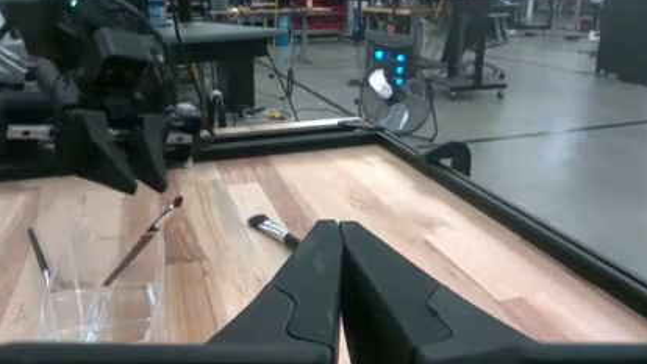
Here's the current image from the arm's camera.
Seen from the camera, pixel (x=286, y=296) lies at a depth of seven centimetres.
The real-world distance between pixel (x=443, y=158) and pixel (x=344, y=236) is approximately sixty-two centimetres.
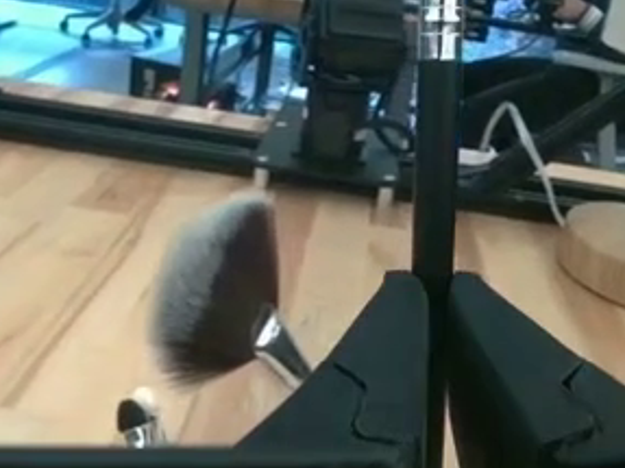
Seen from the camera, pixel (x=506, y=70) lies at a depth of two hundred twenty-seven centimetres.
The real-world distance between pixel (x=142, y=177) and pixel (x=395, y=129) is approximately twenty-three centimetres.
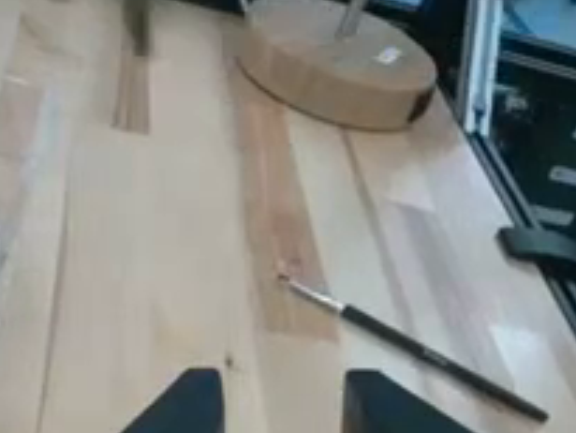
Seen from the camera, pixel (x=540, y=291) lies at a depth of fifty-four centimetres.
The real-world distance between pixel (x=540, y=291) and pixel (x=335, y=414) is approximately nineteen centimetres.
